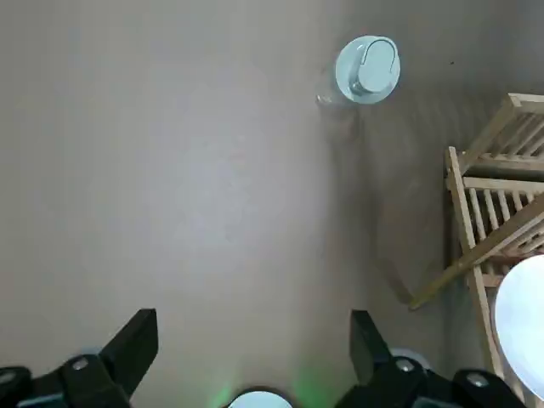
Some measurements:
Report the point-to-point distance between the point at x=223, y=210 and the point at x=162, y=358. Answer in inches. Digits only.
13.4
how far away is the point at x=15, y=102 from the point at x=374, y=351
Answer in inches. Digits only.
26.1
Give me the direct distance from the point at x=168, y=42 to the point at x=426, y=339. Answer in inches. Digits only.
27.3
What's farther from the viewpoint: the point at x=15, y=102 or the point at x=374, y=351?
point at x=15, y=102
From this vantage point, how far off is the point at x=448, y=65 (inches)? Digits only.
19.8
